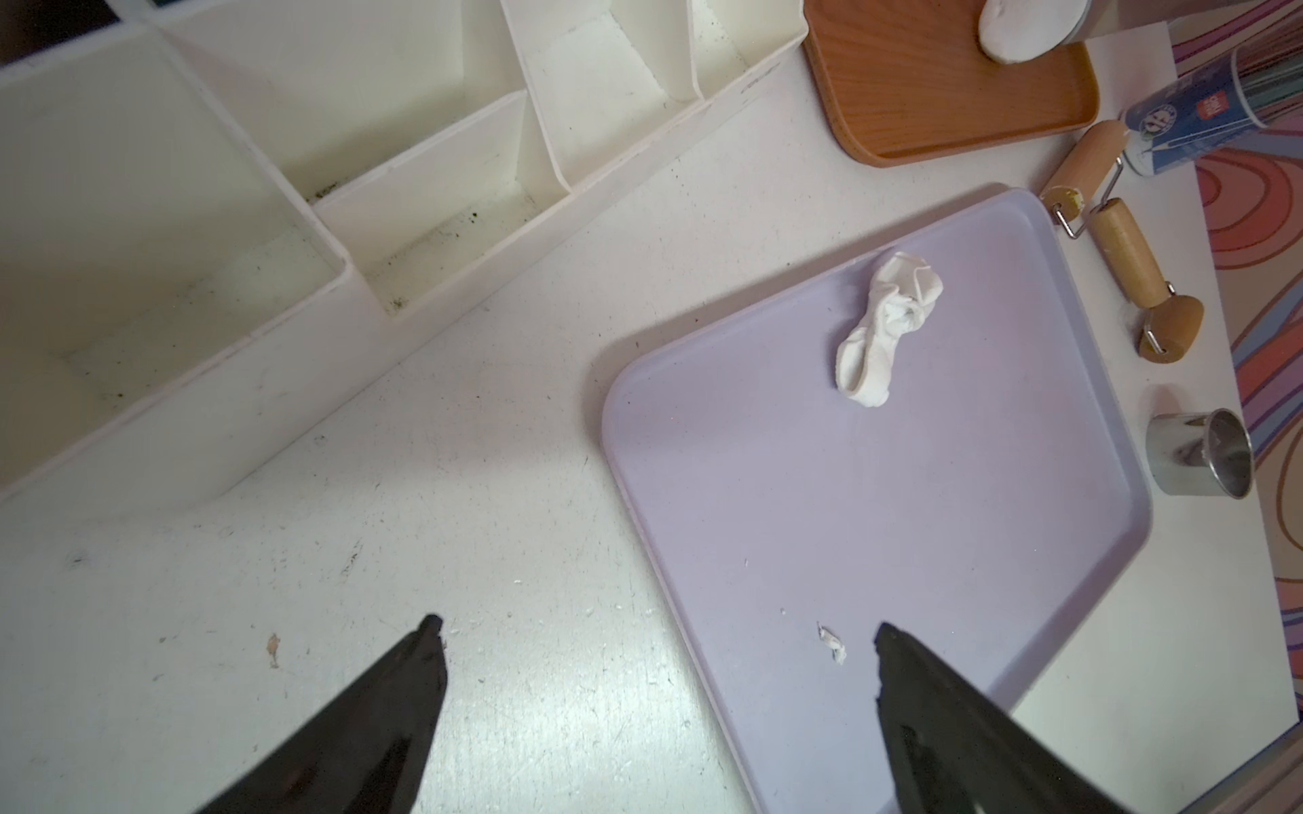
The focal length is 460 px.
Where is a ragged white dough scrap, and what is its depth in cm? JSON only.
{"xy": [907, 283], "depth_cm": 26.7}
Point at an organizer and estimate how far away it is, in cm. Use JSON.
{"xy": [187, 150], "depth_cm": 12.1}
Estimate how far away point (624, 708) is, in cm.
20.3
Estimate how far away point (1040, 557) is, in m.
0.308
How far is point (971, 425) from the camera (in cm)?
29.9
